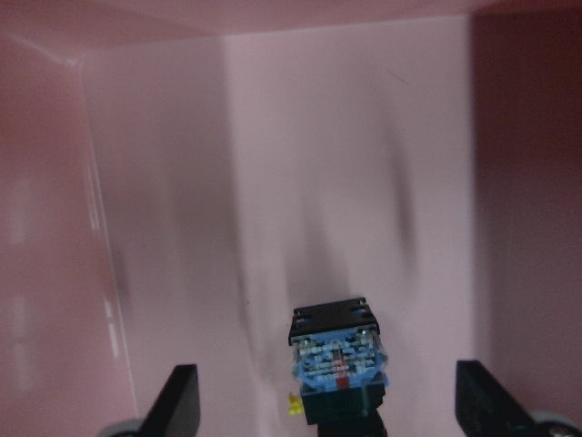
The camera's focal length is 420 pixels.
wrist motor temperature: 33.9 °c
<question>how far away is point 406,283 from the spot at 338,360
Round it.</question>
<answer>5 cm</answer>
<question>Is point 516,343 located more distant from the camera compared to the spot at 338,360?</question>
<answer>yes</answer>
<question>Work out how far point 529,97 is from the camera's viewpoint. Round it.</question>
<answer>17 cm</answer>
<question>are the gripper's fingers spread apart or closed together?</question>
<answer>spread apart</answer>
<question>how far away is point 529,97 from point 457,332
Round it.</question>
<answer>10 cm</answer>
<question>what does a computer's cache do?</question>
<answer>it keeps often-used data close at hand so it can be fetched faster.</answer>
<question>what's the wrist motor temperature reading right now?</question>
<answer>the wrist motor is at 33.9 °c.</answer>
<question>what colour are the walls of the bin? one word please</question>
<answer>pink</answer>
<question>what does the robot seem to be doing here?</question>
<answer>it looks like it's reaching into a bin to pick up a small part.</answer>
